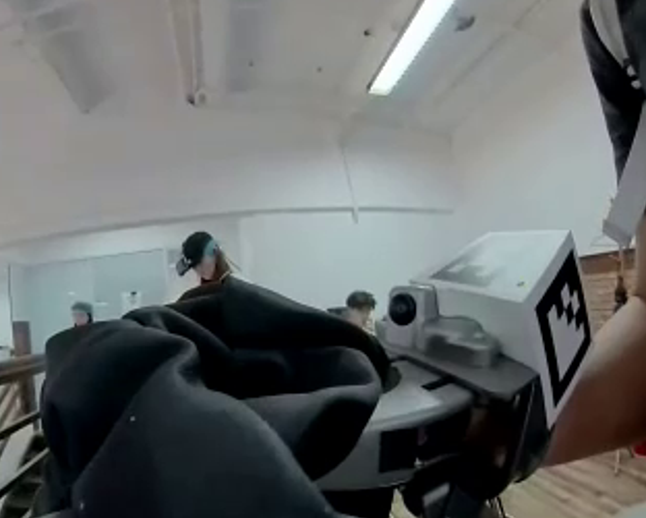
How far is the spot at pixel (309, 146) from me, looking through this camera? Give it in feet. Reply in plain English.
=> Its depth is about 10.7 ft.
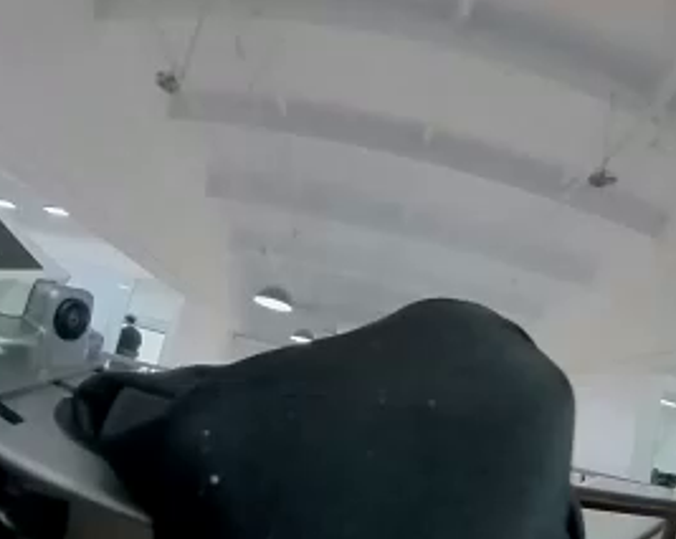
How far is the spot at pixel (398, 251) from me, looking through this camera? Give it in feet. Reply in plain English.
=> Its depth is about 17.4 ft.
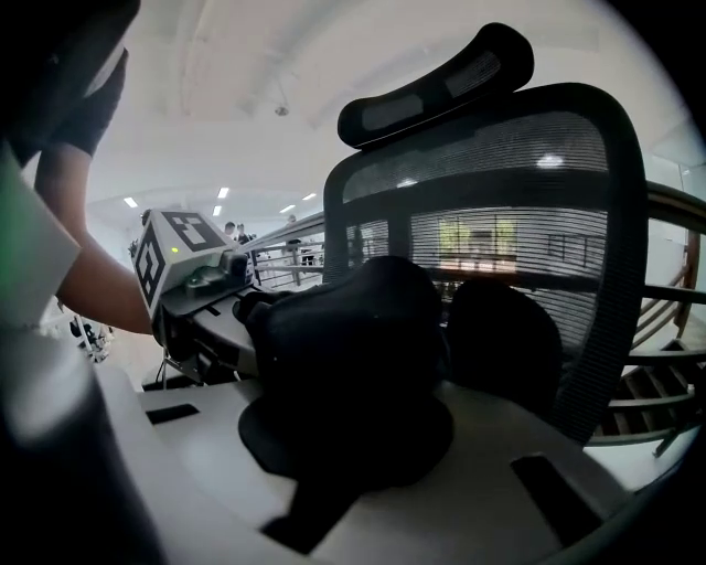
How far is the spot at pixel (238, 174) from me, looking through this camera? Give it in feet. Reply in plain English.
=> Its depth is about 11.2 ft.
